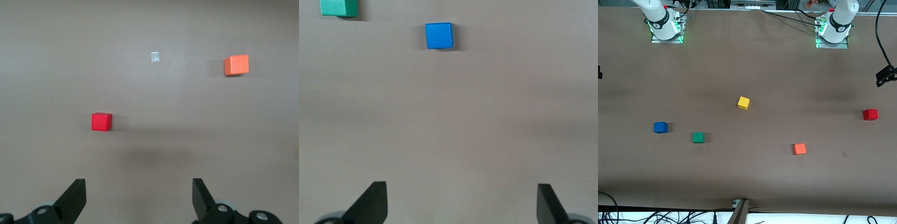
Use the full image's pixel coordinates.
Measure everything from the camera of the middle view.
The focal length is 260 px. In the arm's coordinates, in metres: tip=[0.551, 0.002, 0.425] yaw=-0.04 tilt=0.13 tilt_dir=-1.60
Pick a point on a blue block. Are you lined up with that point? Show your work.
Blue block: at (439, 35)
Going straight down, the gripper lands at: (474, 76)
Gap right in the image ≈ -0.068 m
Gap up in the image ≈ 0.092 m
Image right, in the arm's axes = (cos(yaw), sin(yaw)) = (cos(-0.04), sin(-0.04)) = (0.999, -0.040)
Image up, in the arm's axes = (-sin(yaw), cos(yaw)) = (0.040, 0.999)
Move = gap right × image right + gap up × image up = -0.068 × (0.999, -0.040) + 0.092 × (0.040, 0.999) = (-0.064, 0.095) m
Target = tip + move = (0.551, 0.002) + (-0.064, 0.095) = (0.487, 0.097) m
Length of the move = √((-0.064)² + 0.095²) = 0.115 m
Lined up (within 0.02 m)? 0.115 ≥ 0.02, so no
